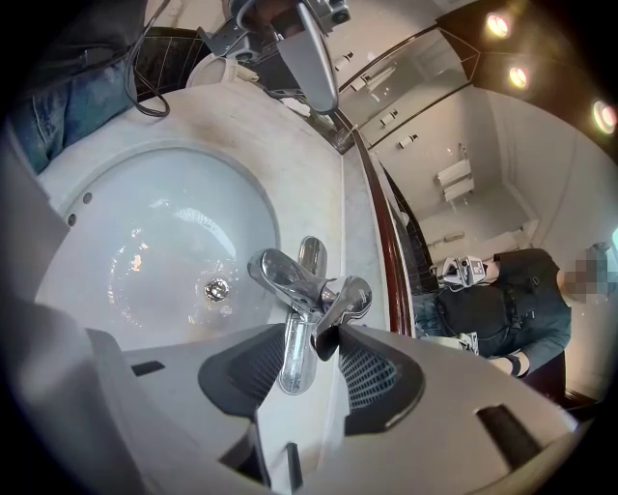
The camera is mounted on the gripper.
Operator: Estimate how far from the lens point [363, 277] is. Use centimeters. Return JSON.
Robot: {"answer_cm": 27.9}
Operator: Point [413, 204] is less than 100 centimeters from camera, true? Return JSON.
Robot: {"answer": false}
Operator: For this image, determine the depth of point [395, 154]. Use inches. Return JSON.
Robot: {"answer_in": 41.7}
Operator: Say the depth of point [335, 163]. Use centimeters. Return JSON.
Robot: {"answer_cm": 58.3}
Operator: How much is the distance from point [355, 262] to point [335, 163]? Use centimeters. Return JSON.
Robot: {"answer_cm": 48.9}
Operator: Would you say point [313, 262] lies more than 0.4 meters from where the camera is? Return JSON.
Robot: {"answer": false}
